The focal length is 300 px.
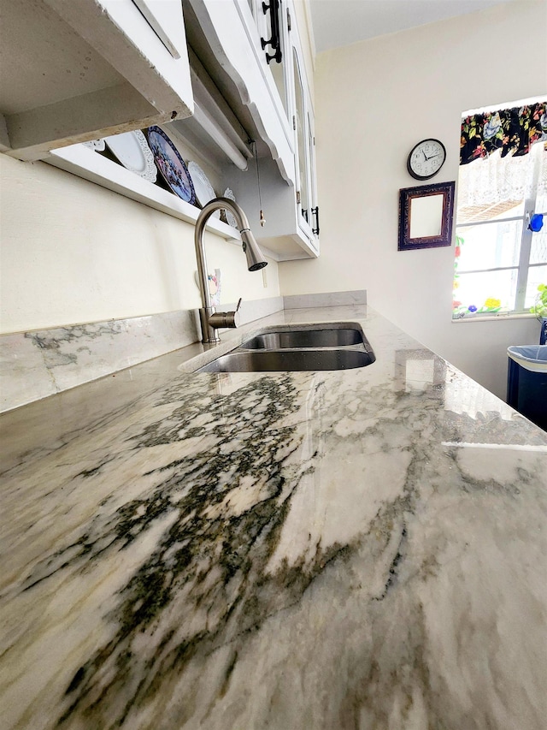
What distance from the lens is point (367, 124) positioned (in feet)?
7.17

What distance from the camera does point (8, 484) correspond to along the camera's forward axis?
267mm

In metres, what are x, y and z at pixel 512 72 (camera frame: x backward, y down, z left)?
(-2.03, -1.95, -1.59)

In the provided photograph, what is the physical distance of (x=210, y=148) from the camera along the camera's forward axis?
1133mm

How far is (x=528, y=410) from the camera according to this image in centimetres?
198

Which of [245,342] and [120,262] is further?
[245,342]

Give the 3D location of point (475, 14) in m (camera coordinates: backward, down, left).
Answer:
(-2.01, -2.31, -1.33)

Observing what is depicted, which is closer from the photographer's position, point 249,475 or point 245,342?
point 249,475

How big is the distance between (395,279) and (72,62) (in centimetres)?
234

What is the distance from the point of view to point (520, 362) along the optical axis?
2.01 meters

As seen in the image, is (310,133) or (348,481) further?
(310,133)

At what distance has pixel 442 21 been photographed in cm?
204

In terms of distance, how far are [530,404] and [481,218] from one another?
144 cm

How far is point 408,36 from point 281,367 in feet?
8.81

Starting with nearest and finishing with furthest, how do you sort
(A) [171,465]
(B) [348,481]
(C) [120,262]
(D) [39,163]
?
(B) [348,481], (A) [171,465], (D) [39,163], (C) [120,262]

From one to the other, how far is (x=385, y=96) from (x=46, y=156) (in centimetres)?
254

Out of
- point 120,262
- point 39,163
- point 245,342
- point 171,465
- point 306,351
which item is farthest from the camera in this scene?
point 245,342

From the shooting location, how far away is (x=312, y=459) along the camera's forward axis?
10.4 inches

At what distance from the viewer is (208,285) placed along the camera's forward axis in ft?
3.05

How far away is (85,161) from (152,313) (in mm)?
333

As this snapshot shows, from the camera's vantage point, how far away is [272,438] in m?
0.31

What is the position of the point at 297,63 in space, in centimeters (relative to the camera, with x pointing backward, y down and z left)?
(-127, -126, -10)

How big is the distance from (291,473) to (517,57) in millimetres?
3190
